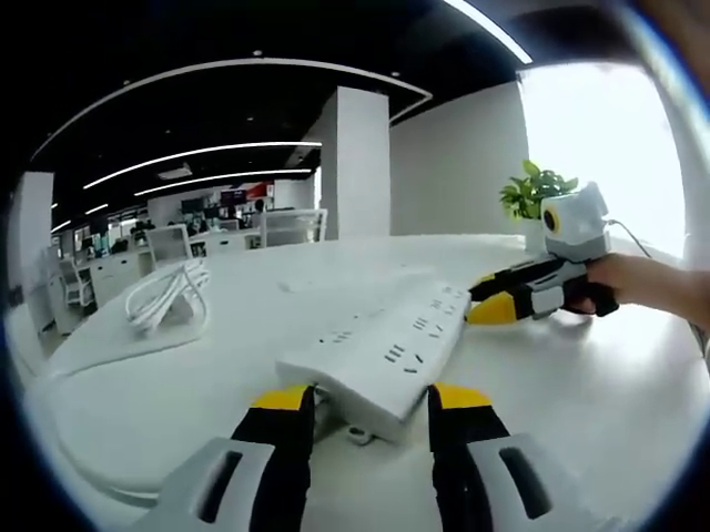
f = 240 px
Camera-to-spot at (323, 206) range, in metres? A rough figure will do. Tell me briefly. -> The spot at (323, 206) sits about 3.1 m away.
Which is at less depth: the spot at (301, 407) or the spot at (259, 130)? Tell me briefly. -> The nearer one is the spot at (301, 407).
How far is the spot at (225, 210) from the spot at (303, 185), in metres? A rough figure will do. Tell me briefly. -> Roughly 2.0 m in a straight line.
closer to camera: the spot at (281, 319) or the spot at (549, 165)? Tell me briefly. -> The nearer one is the spot at (281, 319).
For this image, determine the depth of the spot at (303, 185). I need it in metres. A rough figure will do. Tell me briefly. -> Somewhere near 5.3 m.
